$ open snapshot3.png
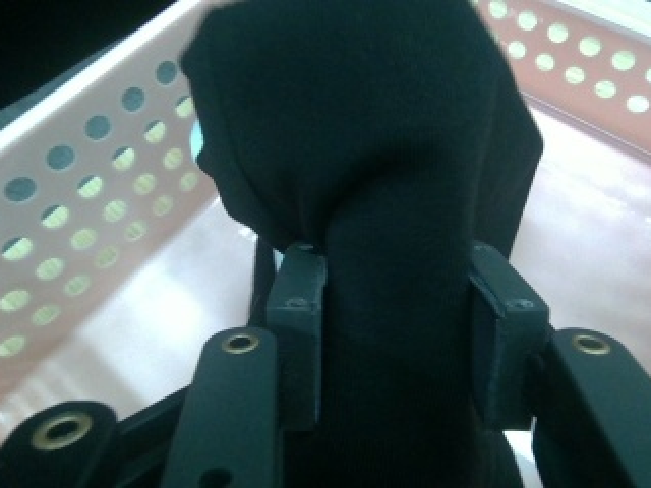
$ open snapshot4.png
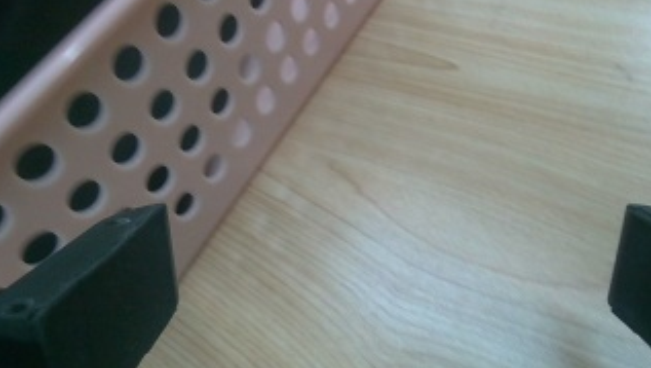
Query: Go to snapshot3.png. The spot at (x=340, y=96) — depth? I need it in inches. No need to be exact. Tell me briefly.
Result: Around 3 inches.
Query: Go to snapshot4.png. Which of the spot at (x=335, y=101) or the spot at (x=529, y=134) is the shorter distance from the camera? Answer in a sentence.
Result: I'd say the spot at (x=529, y=134).
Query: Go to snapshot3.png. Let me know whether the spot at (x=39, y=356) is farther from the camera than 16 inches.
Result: no
